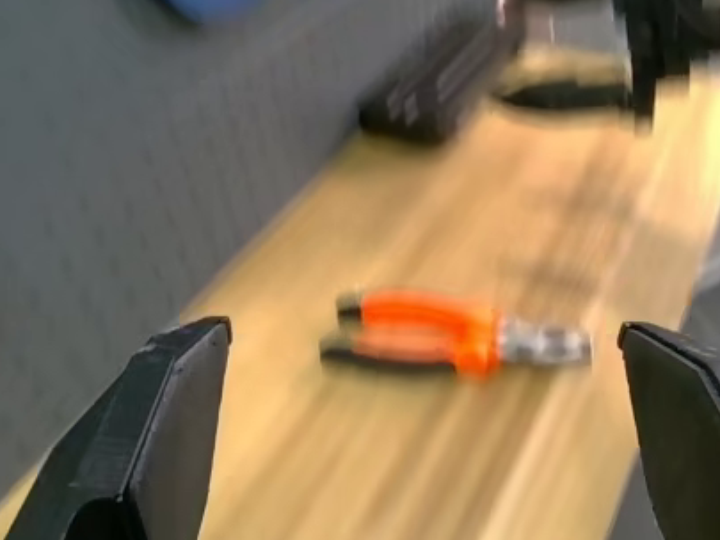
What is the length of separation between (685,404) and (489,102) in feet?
1.829

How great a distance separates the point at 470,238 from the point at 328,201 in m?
0.117

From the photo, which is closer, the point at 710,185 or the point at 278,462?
the point at 278,462

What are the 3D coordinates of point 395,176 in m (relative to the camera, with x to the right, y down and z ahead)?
(0.027, -0.073, 0.555)

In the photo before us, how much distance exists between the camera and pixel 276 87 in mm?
491

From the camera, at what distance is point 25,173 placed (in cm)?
33.7

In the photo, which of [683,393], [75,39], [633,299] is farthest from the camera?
[633,299]

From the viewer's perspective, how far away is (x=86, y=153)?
0.365 m

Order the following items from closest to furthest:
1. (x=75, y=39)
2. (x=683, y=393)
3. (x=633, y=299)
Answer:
(x=683, y=393)
(x=75, y=39)
(x=633, y=299)

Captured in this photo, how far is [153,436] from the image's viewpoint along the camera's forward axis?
0.089m

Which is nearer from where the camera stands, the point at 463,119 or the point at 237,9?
the point at 237,9

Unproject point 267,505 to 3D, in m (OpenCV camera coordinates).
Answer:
(-0.048, 0.121, 0.354)

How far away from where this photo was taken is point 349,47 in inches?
21.92

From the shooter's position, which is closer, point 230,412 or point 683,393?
point 683,393

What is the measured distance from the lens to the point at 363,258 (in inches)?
19.16

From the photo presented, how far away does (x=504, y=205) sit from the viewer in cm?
51.4

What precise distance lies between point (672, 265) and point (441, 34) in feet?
1.074

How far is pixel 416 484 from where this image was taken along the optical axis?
13.88 inches

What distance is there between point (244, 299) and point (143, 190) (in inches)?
4.01

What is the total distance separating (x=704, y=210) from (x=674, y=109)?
138 millimetres

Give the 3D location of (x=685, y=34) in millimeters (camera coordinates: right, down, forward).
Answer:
(160, -116, 346)

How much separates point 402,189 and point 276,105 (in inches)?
4.50

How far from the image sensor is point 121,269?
0.407m
